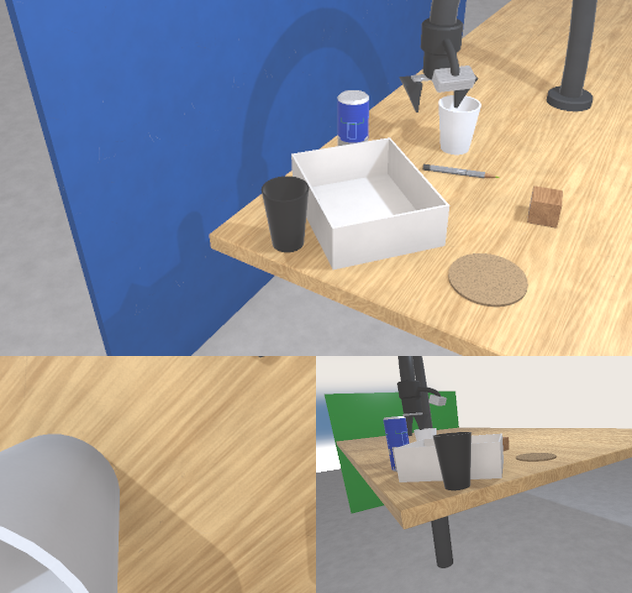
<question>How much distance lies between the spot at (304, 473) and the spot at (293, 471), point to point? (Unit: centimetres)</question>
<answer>0.5 cm</answer>
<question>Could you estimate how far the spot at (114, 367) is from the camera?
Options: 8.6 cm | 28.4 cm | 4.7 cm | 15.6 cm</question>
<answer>15.6 cm</answer>
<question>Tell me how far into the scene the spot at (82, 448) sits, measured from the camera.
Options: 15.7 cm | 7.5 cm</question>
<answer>15.7 cm</answer>
